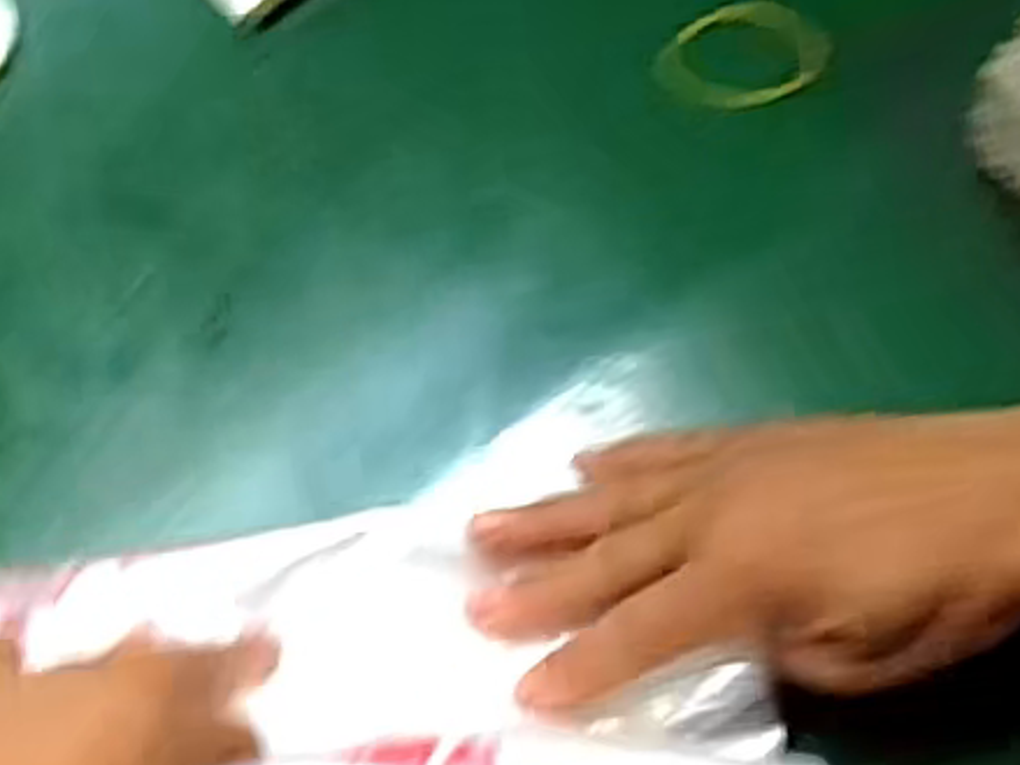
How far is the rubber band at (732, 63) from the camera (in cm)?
45.7
